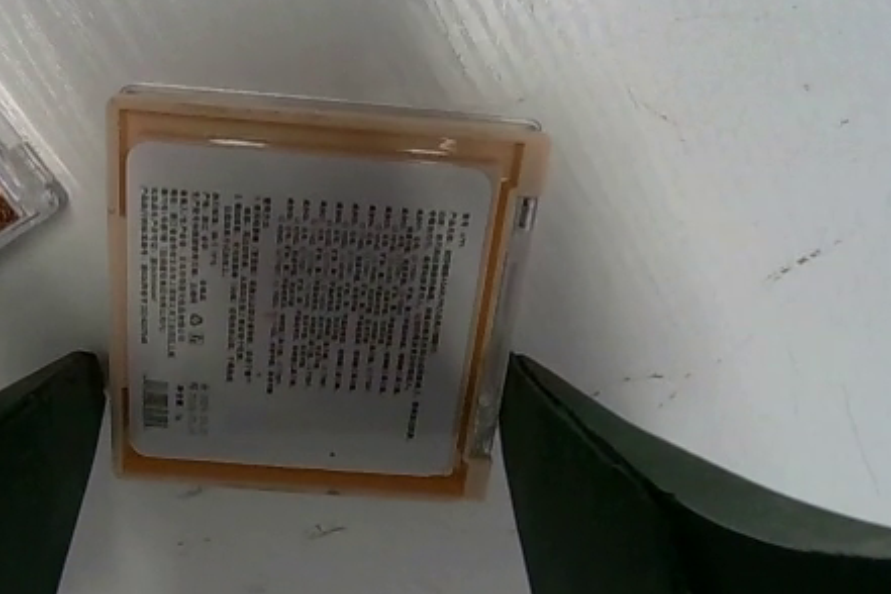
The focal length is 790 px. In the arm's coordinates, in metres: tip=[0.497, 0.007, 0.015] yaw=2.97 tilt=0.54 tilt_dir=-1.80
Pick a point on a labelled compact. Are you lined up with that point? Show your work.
Labelled compact: pixel (314, 324)
Where the gripper would land: (298, 370)
Gap right in the image: about 0.003 m
Gap up in the image: about 0.014 m
Image right, in the arm's axes = (cos(yaw), sin(yaw)) = (cos(2.97), sin(2.97)) = (-0.985, 0.171)
Image up, in the arm's axes = (-sin(yaw), cos(yaw)) = (-0.171, -0.985)
Move = gap right * image right + gap up * image up = 0.003 * (-0.985, 0.171) + 0.014 * (-0.171, -0.985) = (-0.005, -0.013) m
Goal = tip + move = (0.497, 0.007) + (-0.005, -0.013) = (0.492, -0.006) m
Distance to move = sqrt((-0.005)^2 + (-0.013)^2) = 0.014 m
Lined up (within 0.02 m)? 0.014 < 0.02, so yes
